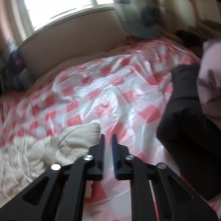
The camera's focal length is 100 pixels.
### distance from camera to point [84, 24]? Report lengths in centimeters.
59.8 centimeters.

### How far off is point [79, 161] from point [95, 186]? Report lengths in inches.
7.4 inches.

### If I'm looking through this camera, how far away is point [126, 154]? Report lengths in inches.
3.3 inches.

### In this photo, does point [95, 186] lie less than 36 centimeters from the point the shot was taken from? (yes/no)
Yes.

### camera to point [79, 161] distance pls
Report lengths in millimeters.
70 millimeters.

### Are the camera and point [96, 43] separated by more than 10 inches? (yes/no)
Yes.

